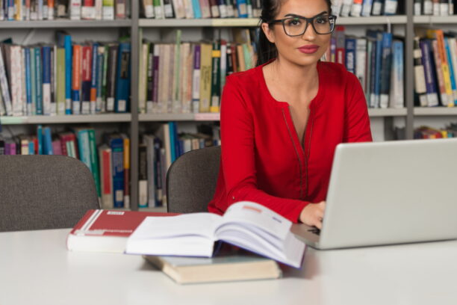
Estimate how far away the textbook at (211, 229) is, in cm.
323.0
